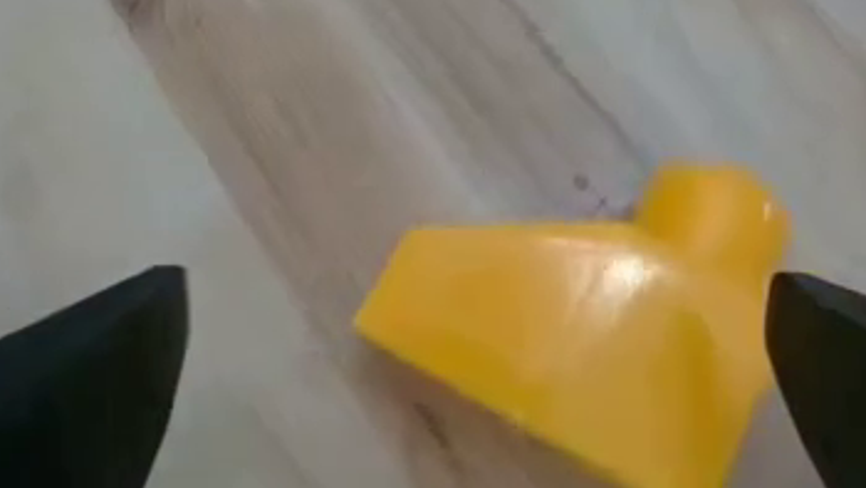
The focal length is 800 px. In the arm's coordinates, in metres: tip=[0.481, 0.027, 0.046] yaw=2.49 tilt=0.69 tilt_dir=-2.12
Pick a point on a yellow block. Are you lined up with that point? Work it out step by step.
Yellow block: pixel (585, 323)
Going straight down, the gripper lands at: (482, 324)
Offset right in the picture ≈ 0.016 m
Offset up in the picture ≈ 0.000 m
Picture right, in the arm's axes = (cos(yaw), sin(yaw)) = (cos(2.49), sin(2.49)) = (-0.795, 0.606)
Picture up, in the arm's axes = (-sin(yaw), cos(yaw)) = (-0.606, -0.795)
Move = offset right × picture right + offset up × picture up = 0.016 × (-0.795, 0.606) + 0.000 × (-0.606, -0.795) = (-0.013, 0.010) m
New position = tip + move = (0.481, 0.027) + (-0.013, 0.010) = (0.468, 0.037) m
Distance to move = √((-0.013)² + 0.010²) = 0.016 m
Lined up (within 0.02 m)? 0.016 < 0.02, so yes
